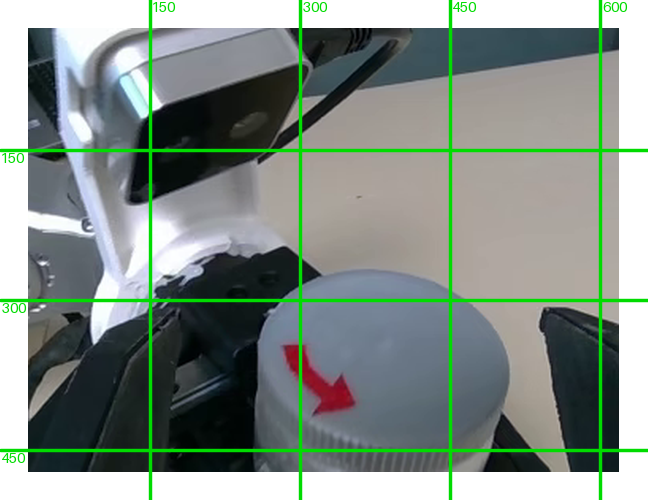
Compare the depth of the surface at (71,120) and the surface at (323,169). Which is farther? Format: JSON {"result": "surface at (323,169)"}
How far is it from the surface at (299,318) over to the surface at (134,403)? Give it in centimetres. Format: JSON {"result_cm": 4.7}
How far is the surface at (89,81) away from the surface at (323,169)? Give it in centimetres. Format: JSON {"result_cm": 42.9}
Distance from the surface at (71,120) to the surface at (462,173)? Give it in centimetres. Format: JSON {"result_cm": 42.5}
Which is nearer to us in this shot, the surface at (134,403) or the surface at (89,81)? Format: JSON {"result": "surface at (134,403)"}
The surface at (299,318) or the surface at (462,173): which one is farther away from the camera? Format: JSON {"result": "surface at (462,173)"}
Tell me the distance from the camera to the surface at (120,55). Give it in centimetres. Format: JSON {"result_cm": 13.5}
